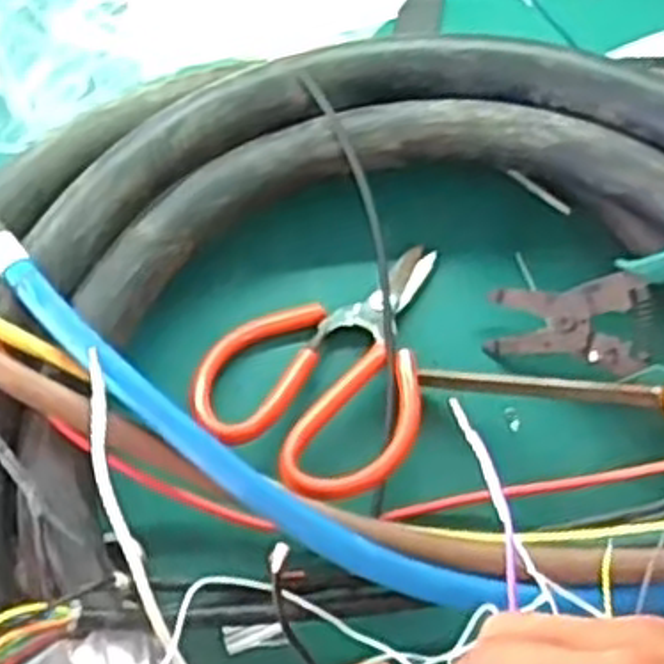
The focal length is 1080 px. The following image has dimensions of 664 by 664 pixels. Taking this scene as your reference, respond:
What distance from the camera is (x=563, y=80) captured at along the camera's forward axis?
0.618 m

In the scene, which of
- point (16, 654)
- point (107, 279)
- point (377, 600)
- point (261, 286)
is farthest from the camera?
point (261, 286)

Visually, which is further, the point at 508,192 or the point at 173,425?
the point at 508,192

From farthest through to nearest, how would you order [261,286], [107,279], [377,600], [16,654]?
1. [261,286]
2. [107,279]
3. [377,600]
4. [16,654]

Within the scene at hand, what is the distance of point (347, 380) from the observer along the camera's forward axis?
0.611 m

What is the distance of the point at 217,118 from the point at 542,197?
212 millimetres

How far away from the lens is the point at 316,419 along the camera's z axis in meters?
0.587

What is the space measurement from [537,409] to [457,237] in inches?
4.89

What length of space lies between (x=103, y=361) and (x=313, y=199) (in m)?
0.206

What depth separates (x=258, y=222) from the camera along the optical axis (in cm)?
68.2

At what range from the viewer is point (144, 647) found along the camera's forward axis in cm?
50.3

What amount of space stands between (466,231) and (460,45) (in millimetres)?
115

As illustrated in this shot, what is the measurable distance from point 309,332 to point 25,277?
0.164 meters

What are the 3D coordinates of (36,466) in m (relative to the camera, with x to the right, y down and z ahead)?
(-0.147, 0.066, 0.541)

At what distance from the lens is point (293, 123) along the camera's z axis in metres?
0.639

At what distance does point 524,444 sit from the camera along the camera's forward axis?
2.010 ft

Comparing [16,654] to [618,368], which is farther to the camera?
[618,368]

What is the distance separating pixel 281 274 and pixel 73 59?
19.8cm

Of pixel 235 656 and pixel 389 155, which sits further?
pixel 389 155

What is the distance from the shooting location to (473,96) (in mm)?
634

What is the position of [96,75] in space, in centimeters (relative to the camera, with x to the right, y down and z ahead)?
(-15.4, -16.7, 69.1)

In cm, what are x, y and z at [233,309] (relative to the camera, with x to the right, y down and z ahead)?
(-6.1, -1.4, 67.0)

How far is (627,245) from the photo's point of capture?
657 millimetres
